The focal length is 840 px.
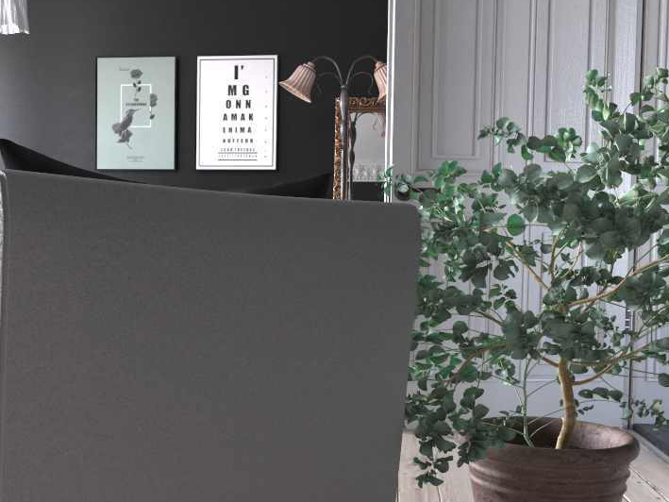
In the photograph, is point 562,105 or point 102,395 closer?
point 102,395

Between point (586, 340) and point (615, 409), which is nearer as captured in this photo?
point (586, 340)

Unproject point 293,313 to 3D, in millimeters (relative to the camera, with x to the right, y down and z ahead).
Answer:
(-57, 87, 1160)

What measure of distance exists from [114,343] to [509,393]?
2.80 metres

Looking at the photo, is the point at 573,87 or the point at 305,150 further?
the point at 305,150

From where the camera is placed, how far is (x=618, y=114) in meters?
1.85

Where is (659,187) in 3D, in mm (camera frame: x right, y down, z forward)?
(1381, -268, 3676)

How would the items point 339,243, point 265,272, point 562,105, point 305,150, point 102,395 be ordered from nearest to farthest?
point 102,395 → point 265,272 → point 339,243 → point 562,105 → point 305,150

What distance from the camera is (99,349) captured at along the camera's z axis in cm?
95

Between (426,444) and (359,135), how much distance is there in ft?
21.3

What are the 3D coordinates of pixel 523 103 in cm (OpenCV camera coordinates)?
(78, -61, 356)

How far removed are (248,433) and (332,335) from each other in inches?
7.7

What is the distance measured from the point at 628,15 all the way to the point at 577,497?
2.58m

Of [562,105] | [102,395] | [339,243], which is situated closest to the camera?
[102,395]

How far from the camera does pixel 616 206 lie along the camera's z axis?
1.40 meters

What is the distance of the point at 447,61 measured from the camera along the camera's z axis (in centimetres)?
352

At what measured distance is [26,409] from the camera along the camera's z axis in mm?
911

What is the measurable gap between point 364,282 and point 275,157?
6635 millimetres

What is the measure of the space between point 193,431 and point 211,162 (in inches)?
274

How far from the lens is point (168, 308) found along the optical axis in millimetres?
1013

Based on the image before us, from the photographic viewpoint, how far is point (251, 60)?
7.85 metres

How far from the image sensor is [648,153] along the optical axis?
368cm

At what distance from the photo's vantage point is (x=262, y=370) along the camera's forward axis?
1125 mm
